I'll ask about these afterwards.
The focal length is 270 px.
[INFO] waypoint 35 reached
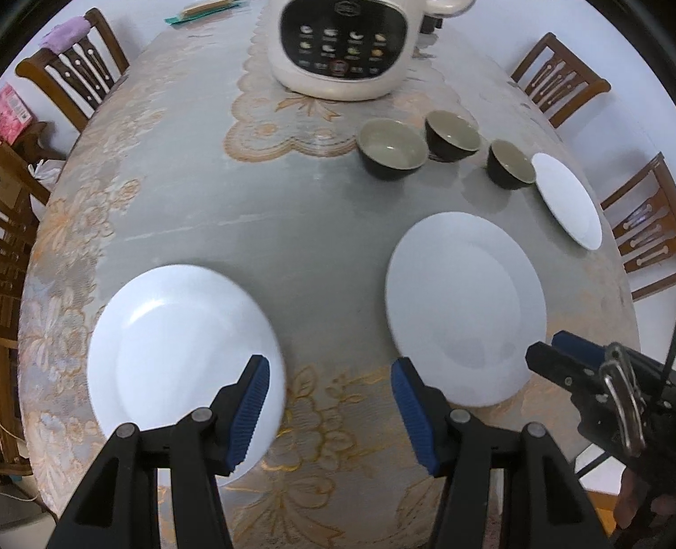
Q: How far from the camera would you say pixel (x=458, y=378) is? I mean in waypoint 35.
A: 15.9 cm
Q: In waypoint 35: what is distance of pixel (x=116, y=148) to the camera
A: 21.2 cm
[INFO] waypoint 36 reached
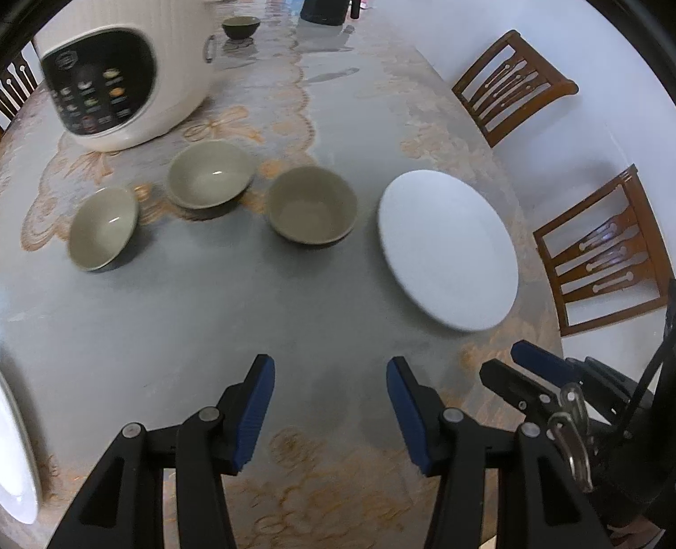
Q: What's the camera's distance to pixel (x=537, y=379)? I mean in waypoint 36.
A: 20.0 cm
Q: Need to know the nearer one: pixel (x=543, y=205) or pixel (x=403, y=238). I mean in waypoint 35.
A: pixel (x=403, y=238)
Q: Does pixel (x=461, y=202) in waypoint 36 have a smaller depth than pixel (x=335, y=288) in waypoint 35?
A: nope
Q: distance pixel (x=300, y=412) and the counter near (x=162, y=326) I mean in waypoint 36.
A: 10.2 cm
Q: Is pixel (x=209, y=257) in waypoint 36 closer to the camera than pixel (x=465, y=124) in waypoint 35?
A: yep
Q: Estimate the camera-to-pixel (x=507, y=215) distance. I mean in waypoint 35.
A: 23.3 cm
